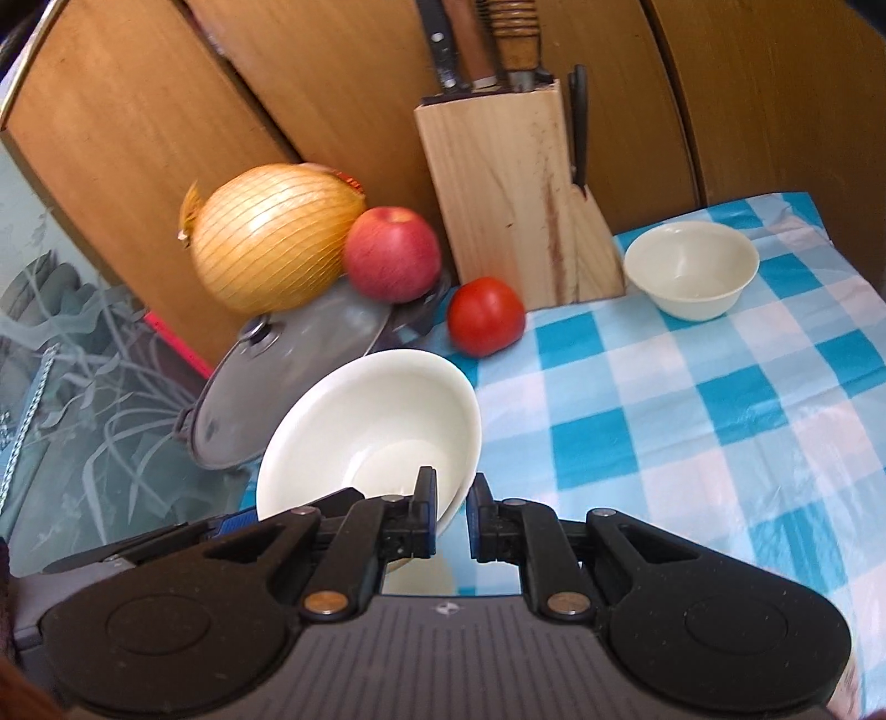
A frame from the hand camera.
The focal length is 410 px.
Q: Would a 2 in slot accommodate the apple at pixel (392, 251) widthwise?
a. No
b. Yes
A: a
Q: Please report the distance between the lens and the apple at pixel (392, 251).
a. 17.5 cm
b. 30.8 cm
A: b
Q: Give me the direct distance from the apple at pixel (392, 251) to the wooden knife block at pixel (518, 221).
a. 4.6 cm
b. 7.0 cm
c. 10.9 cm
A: c
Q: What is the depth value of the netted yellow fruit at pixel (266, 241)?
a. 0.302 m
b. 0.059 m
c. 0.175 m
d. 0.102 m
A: a
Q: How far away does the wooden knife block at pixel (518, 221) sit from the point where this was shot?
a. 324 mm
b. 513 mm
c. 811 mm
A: a
